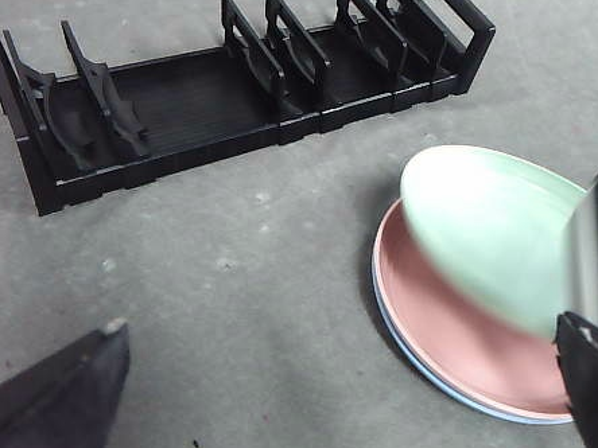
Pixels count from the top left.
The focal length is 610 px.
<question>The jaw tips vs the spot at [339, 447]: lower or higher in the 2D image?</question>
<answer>higher</answer>
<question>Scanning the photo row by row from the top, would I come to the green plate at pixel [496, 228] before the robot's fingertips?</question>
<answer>yes</answer>
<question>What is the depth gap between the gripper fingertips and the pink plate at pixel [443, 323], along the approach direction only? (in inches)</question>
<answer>approximately 10.7 inches</answer>
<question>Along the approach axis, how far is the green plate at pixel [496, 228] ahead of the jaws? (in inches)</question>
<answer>approximately 11.9 inches</answer>
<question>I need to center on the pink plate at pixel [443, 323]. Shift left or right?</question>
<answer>right</answer>
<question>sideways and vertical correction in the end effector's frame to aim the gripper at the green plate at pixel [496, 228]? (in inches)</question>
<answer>right by 4.3 inches, then down by 4.4 inches</answer>
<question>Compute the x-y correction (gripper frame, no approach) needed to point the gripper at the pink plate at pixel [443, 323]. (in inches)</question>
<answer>right by 2.8 inches, then down by 6.9 inches</answer>
